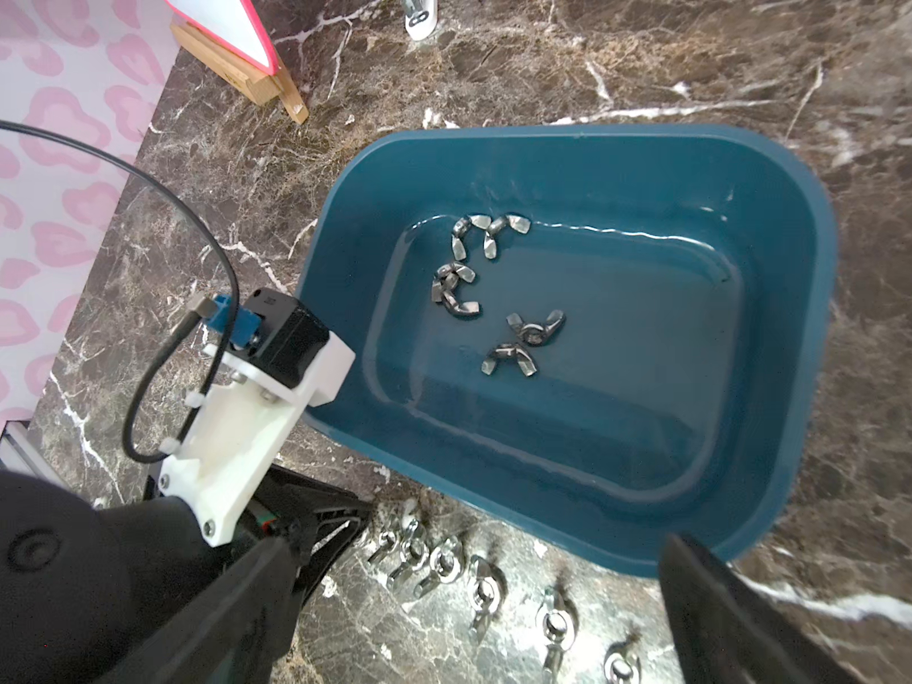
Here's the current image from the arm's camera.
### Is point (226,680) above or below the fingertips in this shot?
below

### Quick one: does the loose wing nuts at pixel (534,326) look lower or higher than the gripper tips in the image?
higher

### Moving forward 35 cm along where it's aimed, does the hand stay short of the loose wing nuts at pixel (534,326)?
no

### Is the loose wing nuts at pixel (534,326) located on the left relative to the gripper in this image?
no

